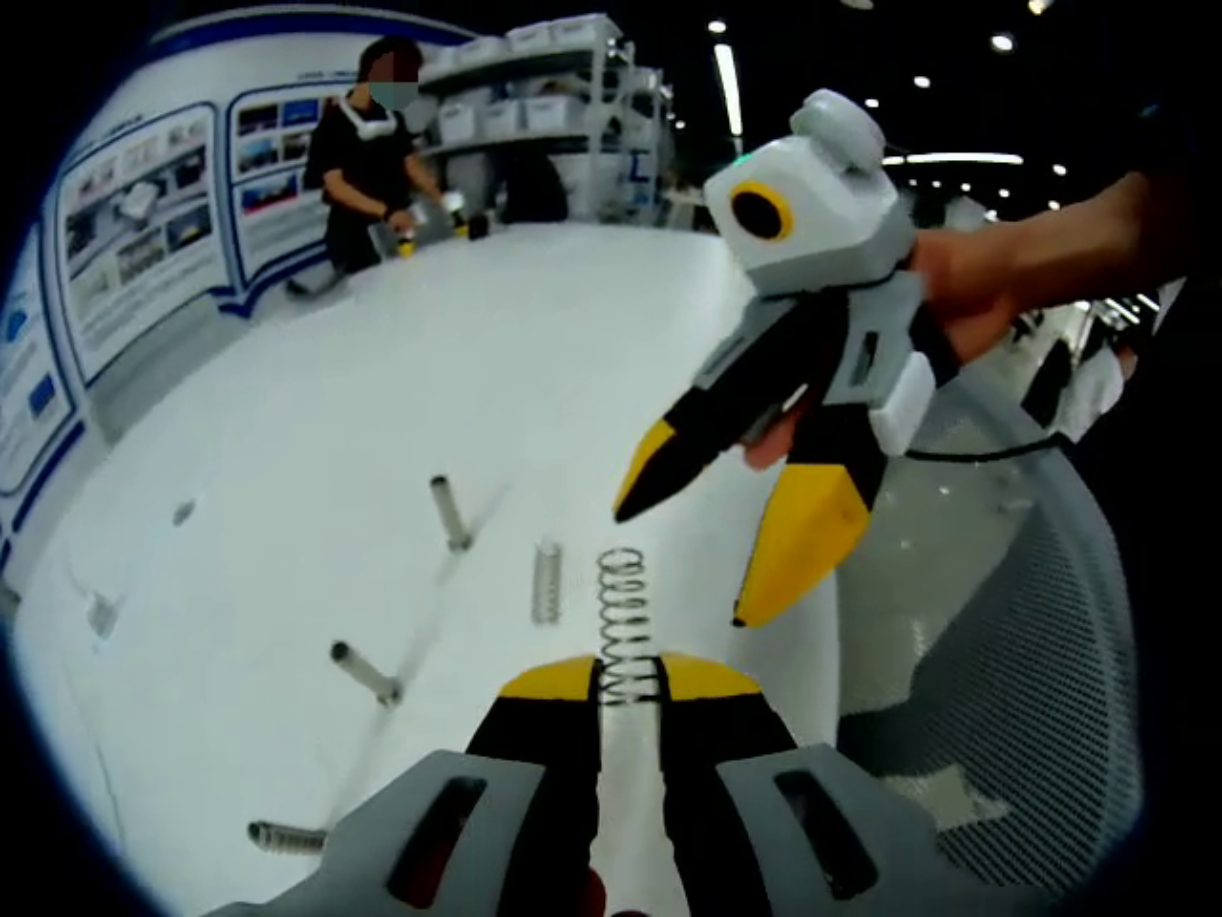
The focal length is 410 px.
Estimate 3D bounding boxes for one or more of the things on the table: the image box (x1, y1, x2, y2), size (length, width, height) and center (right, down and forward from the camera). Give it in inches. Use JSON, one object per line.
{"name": "metal cylindrical pin", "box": [330, 642, 401, 707], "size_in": [0.6, 0.4, 2.2], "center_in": [-4.7, 4.3, 6.0]}
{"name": "metal cylindrical pin", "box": [430, 476, 474, 552], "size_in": [0.6, 0.3, 2.3], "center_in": [-3.9, 1.5, 9.3]}

